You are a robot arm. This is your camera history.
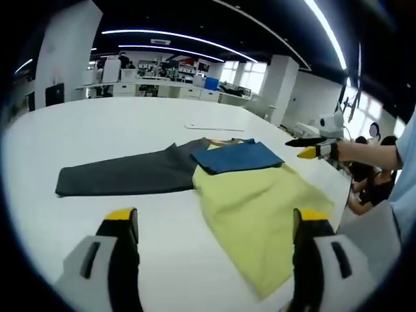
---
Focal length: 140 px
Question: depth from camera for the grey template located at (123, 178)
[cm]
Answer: 23 centimetres.

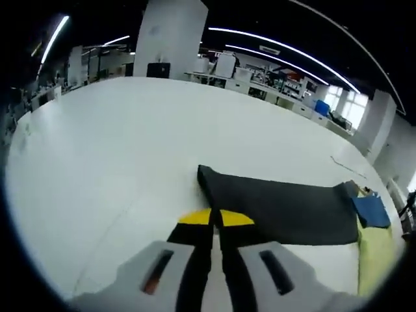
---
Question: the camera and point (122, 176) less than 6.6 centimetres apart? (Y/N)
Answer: N.

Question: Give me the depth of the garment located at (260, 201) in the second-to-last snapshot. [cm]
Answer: 27 centimetres.

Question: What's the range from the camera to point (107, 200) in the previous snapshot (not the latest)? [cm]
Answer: 18 centimetres.

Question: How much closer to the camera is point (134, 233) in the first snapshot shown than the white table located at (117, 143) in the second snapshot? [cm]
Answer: 14 centimetres.

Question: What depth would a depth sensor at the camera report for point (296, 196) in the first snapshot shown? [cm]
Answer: 30 centimetres.

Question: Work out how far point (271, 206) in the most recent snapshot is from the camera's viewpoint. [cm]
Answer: 16 centimetres.

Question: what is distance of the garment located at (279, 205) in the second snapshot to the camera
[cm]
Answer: 16 centimetres.

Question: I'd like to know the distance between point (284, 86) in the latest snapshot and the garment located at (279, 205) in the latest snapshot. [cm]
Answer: 646 centimetres.

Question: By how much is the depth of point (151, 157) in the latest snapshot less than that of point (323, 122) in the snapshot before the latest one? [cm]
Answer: 8 centimetres.

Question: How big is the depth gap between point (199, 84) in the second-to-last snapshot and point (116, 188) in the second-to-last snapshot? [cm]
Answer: 244 centimetres.

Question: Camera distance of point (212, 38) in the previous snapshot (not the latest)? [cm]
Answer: 352 centimetres.

